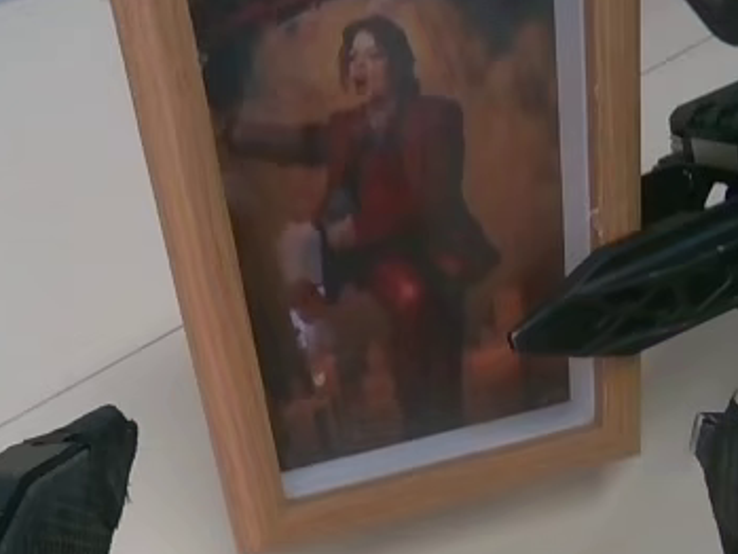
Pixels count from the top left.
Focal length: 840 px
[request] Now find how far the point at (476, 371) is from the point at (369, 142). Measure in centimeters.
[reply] 6.9 centimetres
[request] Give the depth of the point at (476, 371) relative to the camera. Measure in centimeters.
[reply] 22.8 centimetres
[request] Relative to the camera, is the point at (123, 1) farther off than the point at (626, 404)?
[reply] no
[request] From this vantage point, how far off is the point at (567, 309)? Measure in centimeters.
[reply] 20.6 centimetres
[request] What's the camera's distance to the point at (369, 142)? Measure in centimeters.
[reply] 20.5 centimetres
